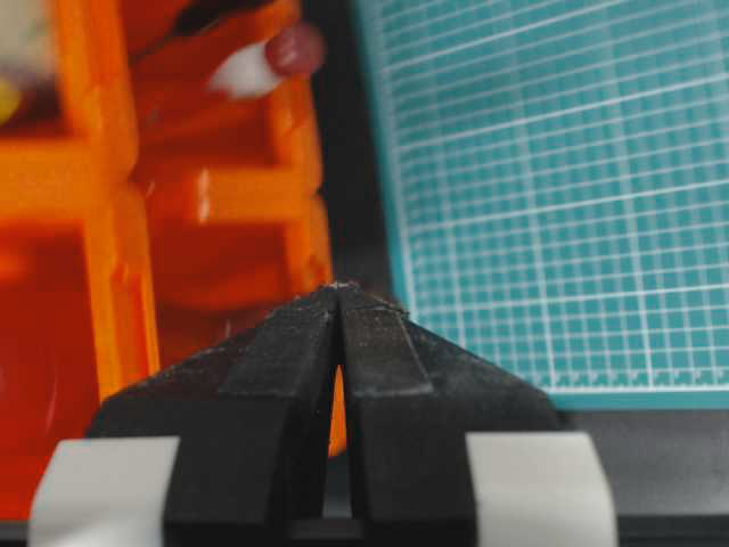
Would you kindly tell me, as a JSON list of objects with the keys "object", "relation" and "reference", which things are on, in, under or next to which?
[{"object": "teal grid mat", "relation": "on", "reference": "dark surface"}, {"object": "orange bins", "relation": "next to", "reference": "teal grid mat"}]
Give the depth of point (202, 286) relative to the camera. Answer in millimeters. Answer in JSON.
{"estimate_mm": 334}
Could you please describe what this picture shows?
A gripper with black fingers is seen from above a dark surface, with orange bins holding a few blurry items on the left and a teal mat with a white grid on the right.
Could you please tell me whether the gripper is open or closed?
The gripper is closed.
How far does the orange bin near (227, 238) lie from the point of view of this shot in millimeters? Answer in JSON.
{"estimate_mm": 305}
